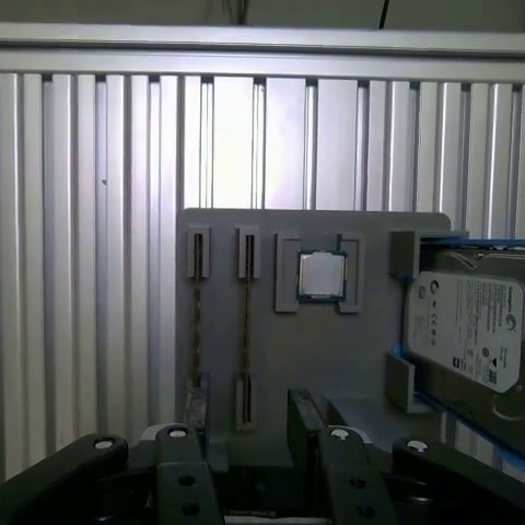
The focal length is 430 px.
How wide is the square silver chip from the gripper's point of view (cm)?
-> 3 cm
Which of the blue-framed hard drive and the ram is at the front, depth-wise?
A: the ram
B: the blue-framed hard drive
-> B
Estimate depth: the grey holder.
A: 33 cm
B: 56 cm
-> A
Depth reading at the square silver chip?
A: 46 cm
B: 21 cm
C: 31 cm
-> C
